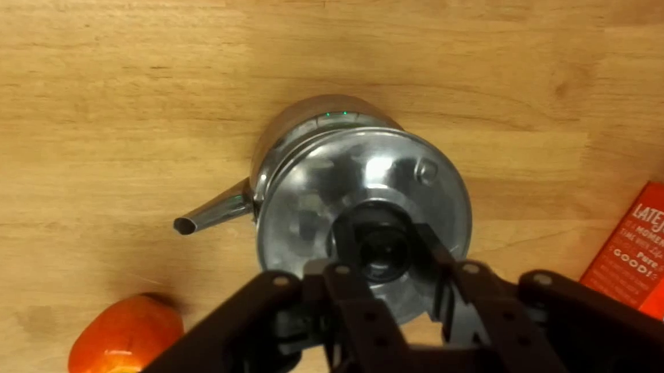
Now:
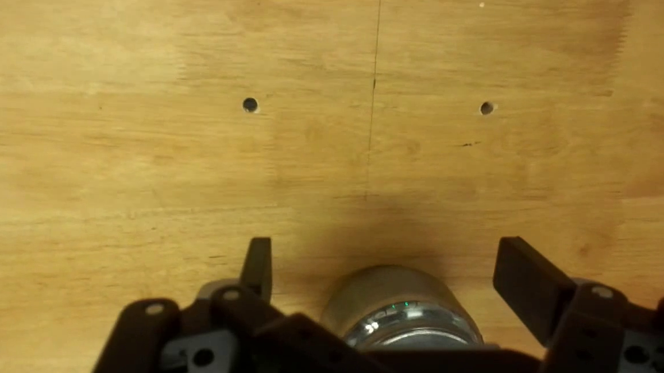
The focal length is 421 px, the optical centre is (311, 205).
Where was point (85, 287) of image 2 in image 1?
[13, 96]
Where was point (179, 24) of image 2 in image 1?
out of view
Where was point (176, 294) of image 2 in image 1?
[115, 110]
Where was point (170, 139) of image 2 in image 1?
out of view
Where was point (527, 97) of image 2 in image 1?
out of view
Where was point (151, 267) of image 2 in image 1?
[86, 75]
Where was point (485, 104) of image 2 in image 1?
out of view
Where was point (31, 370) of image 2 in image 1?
out of view
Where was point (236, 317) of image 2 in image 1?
on the gripper
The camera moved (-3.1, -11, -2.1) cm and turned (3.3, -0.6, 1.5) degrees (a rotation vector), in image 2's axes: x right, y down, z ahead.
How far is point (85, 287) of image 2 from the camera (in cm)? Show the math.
Match in image 1: (13, 96)
Lens distortion: small
Corrected for the turn = (13, 96) rotated by (-3.3, 0.6, -1.5) degrees = (21, 130)
Shift in y = 130 - 287 = -157 px
Pixels from centre = 130 - 205 = -75 px
Depth = (focal length · move down - pixels from centre · move ahead) / shift = (421 · (-11) - (-75) · (-2.1)) / (-157) = (-4631 - 157.5) / (-157) = -4788.5 / (-157) = 30.5 cm
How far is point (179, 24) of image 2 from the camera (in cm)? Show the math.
Match in image 1: out of view, so can't triangulate
Estimated depth ≈ 24.9 cm
